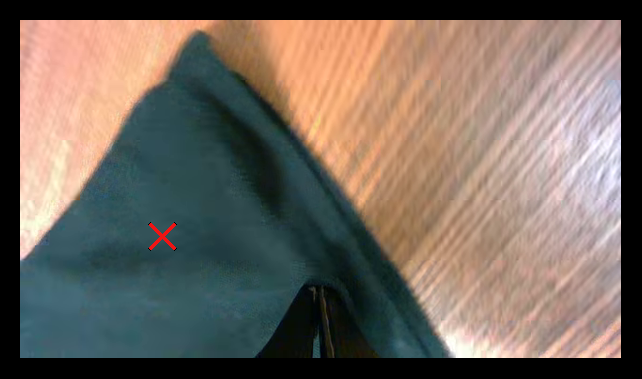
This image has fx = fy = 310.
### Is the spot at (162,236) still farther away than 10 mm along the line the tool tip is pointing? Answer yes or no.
yes

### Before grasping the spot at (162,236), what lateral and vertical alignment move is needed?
left: 63 mm, then up: 3 mm

